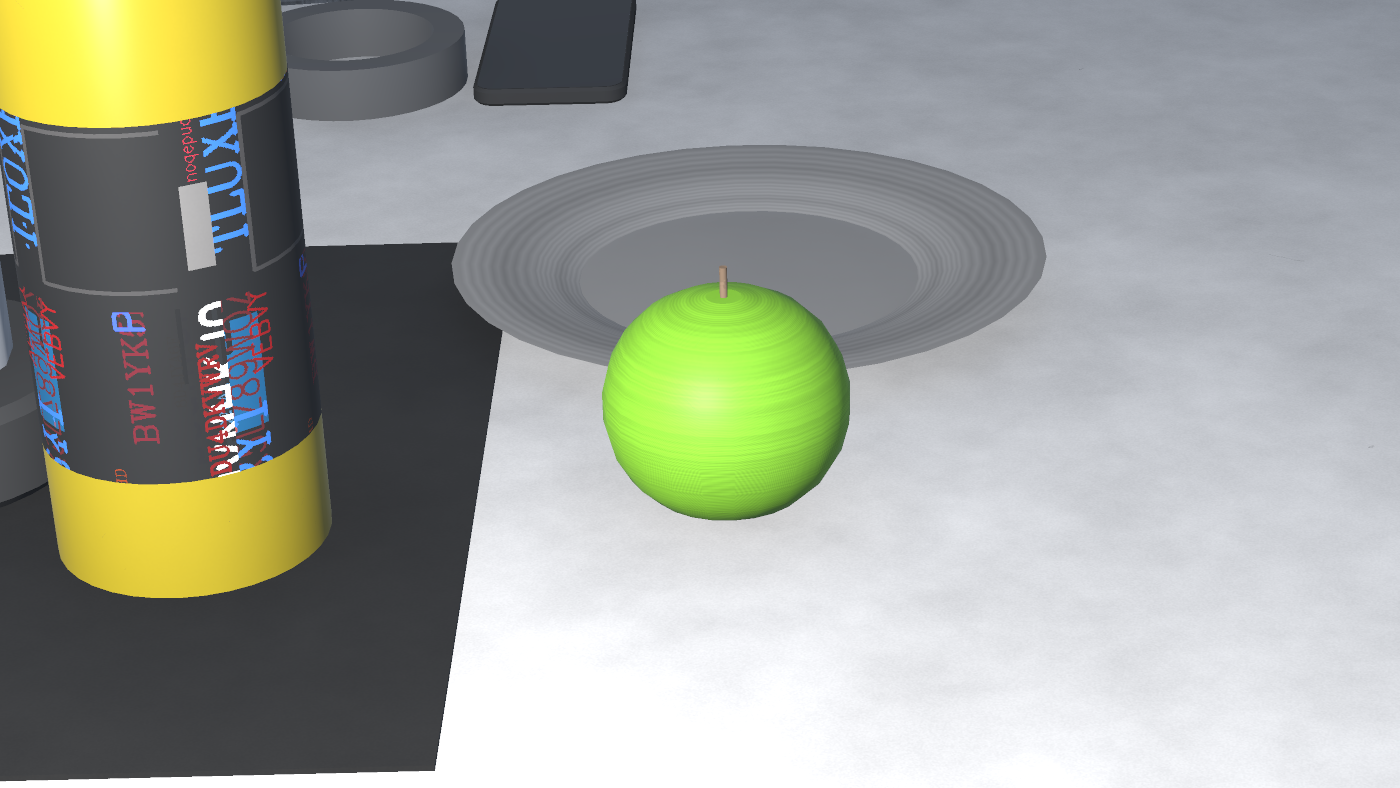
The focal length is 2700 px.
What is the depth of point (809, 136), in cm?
119.5
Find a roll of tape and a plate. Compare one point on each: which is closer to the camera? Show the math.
Roll of tape: pixel (377, 78), depth ≈ 122.3 cm
Plate: pixel (772, 228), depth ≈ 108.5 cm
Depths: 108.5 < 122.3
Answer: plate
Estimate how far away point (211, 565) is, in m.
0.837
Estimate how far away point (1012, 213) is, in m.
1.065
